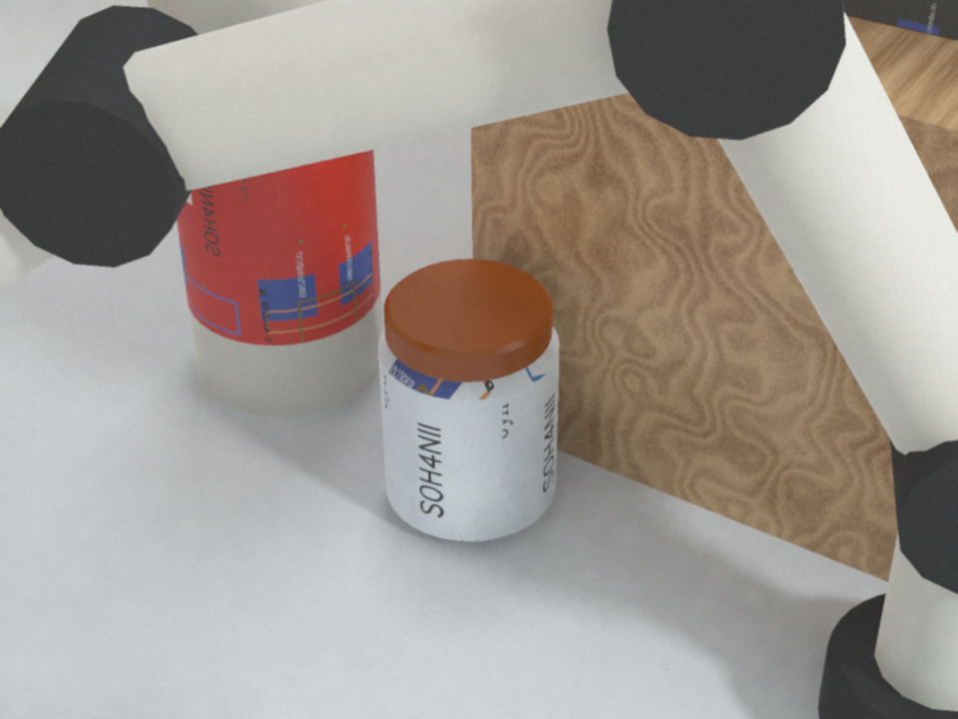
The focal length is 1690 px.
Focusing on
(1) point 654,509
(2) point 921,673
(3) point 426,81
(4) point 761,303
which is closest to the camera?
(3) point 426,81

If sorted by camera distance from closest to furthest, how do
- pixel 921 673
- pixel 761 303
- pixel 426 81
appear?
pixel 426 81
pixel 921 673
pixel 761 303

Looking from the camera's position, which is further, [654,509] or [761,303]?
[654,509]

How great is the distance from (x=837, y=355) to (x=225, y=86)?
0.26 metres

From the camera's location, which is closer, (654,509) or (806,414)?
(806,414)

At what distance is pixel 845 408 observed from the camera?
64.0 cm

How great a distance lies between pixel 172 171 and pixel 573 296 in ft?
0.72

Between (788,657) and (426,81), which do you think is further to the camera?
(788,657)

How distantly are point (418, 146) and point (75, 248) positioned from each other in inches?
17.25

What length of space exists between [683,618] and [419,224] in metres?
0.31

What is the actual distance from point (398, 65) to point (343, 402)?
1.030ft

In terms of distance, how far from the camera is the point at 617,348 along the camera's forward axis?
0.69m

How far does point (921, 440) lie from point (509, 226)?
8.97 inches

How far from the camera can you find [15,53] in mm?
1049

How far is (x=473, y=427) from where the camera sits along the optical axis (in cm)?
65.0

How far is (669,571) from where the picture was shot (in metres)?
0.68

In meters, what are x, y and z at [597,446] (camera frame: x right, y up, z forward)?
(0.051, -0.037, 0.726)

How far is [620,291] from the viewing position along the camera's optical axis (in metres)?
0.67

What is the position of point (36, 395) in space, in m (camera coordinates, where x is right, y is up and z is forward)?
(-0.203, -0.017, 0.775)

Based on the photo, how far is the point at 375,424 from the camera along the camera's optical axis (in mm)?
756

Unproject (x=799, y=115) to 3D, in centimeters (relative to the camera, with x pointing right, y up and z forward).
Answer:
(8.3, 6.3, 43.8)

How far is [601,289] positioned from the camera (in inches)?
26.66

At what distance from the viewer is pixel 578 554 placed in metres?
0.69
